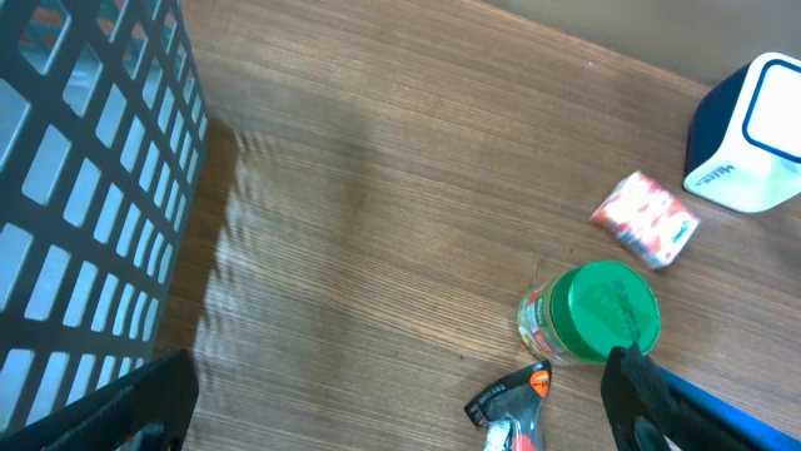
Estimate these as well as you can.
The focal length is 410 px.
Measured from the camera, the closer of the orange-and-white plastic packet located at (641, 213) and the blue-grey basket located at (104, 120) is the blue-grey basket.
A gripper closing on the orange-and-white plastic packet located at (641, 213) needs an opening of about 7.5cm.
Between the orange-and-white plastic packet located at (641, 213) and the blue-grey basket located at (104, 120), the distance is 39.4cm.
